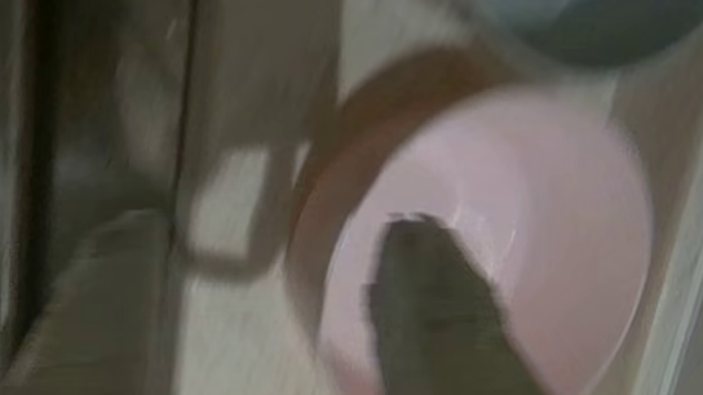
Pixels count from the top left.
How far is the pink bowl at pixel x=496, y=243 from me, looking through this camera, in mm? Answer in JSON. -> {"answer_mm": 315}
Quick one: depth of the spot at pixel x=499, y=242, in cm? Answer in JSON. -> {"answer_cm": 31.6}
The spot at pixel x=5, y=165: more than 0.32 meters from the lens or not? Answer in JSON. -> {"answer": true}
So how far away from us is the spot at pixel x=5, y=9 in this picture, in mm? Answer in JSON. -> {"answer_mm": 409}
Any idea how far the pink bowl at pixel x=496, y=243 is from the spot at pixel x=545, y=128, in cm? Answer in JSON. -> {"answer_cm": 4.4}
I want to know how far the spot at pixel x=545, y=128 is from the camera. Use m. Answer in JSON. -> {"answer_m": 0.299}
